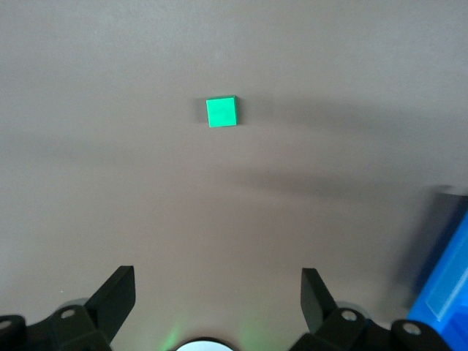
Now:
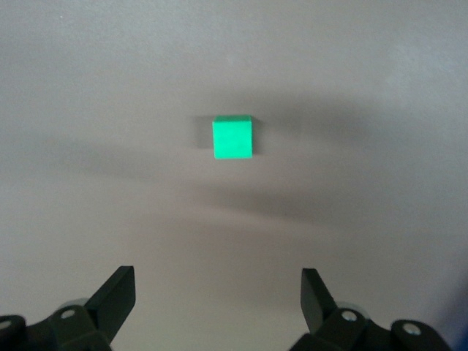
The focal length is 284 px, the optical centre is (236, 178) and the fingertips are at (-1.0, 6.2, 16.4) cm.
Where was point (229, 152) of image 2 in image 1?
[219, 121]
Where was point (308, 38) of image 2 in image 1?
[272, 35]
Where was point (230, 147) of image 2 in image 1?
[219, 118]
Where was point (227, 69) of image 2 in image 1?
[215, 61]
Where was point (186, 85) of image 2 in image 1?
[186, 75]
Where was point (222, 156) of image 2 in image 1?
[214, 125]
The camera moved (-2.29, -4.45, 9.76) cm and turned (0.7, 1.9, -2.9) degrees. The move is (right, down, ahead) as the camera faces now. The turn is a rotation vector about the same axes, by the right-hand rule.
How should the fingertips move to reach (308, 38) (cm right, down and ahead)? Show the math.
In image 1: (272, 35)
Lens distortion: small
With the camera's turn undone = (272, 35) rotated by (-0.7, -1.9, 2.9) degrees = (269, 42)
Shift in x = 269 - 308 = -39 px
Pixels from centre = 269 - 236 = 33 px
Depth = (focal length · move right - pixels from centre · move ahead) / shift = (284 · (-2.29) - 33 · 9.76) / (-39) = (-650.36 - 322.08) / (-39) = -972.44 / (-39) = 24.9 cm
Right of the camera ≈ 6.4 cm
Down from the camera ≈ -12.4 cm
From the fingertips = (right, down, depth) - fingertips = (6.4, -12.4, 24.9) - (-1.0, 6.2, 16.4) = (7.4, -18.6, 8.5) cm
Is that point where the fingertips would close? no
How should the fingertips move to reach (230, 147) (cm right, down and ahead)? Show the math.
In image 1: (219, 118)
Lens distortion: small
With the camera's turn undone = (219, 118) rotated by (-0.7, -1.9, 2.9) degrees = (213, 120)
Shift in y = 120 - 147 = -27 px
Pixels from centre = 120 - 178 = -58 px
Depth = (focal length · move down - pixels from centre · move ahead) / shift = (284 · (-4.45) - (-58) · 9.76) / (-27) = (-1263.8 - (-566.08)) / (-27) = -697.72 / (-27) = 25.8 cm
Right of the camera = (x - centre x) · depth / focal length = (230 - 236) · 25.8 / 284 = -0.5 cm
Down from the camera = (y - centre y) · depth / focal length = (147 - 178) · 25.8 / 284 = -2.8 cm
From the fingertips = (right, down, depth) - fingertips = (-0.5, -2.8, 25.8) - (-1.0, 6.2, 16.4) = (0.5, -9.0, 9.4) cm
Is that point where the fingertips would close? no
